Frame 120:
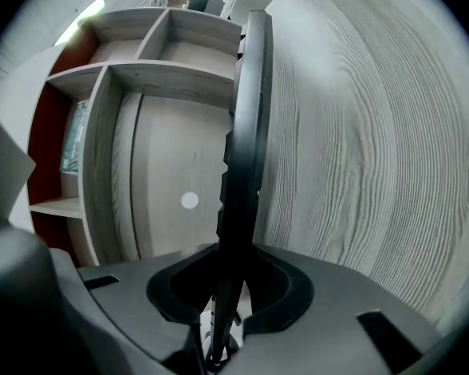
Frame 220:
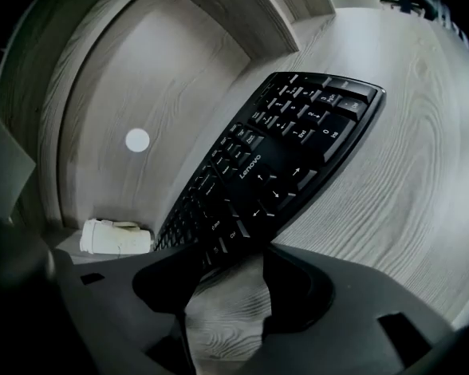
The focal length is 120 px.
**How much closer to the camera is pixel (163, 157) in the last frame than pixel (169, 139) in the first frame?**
50 mm.

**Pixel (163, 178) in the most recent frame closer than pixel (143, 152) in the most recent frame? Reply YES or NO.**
NO.

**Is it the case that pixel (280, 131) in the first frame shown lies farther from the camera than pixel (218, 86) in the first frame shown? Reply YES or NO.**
NO.

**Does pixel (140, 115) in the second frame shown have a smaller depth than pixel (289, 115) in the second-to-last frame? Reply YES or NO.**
NO.

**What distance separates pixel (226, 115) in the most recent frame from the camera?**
200 mm.

